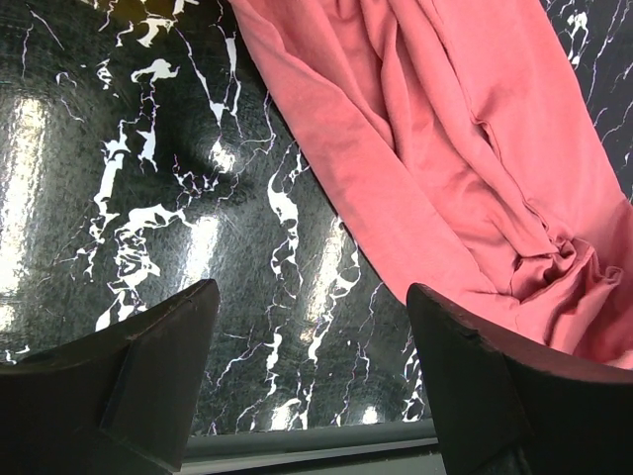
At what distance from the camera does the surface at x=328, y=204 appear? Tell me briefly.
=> The surface at x=328, y=204 appears at a camera distance of 0.264 m.
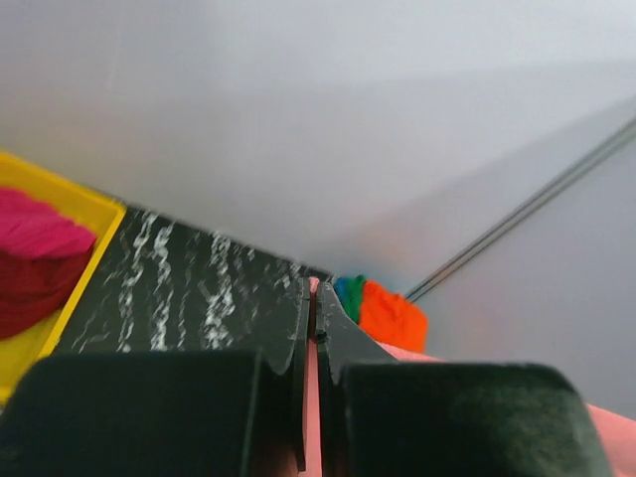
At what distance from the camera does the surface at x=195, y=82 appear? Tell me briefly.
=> The surface at x=195, y=82 appears at a camera distance of 0.645 m.
